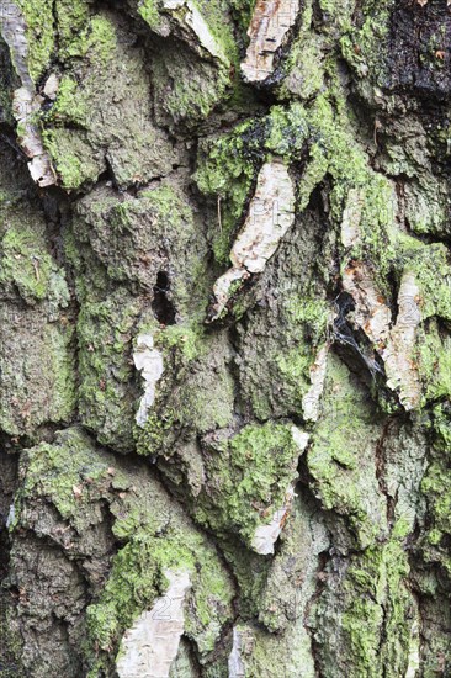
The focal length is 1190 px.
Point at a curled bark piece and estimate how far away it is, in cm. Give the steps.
Position in the image: (258, 232)
Endpoints: (215, 319), (286, 168)
Size in pixels = sqrt((286 - 215)^2 + (319 - 168)^2) = 167 px
Actual size: about 9.4 cm
Distance from the camera = focal length * actual size / size in pixels = 1190 * 9.4 / 167 = 67.0 cm
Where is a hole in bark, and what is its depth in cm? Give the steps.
Position in the image: (163, 300)
Endpoints: (160, 271), (165, 324)
Size in pixels = sqrt((165 - 160)^2 + (324 - 271)^2) = 53 px
Actual size: about 3.1 cm
Distance from the camera = focal length * actual size / size in pixels = 1190 * 3.1 / 53 = 69.6 cm
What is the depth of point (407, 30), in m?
0.69
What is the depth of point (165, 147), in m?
0.70
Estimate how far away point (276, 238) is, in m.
0.67
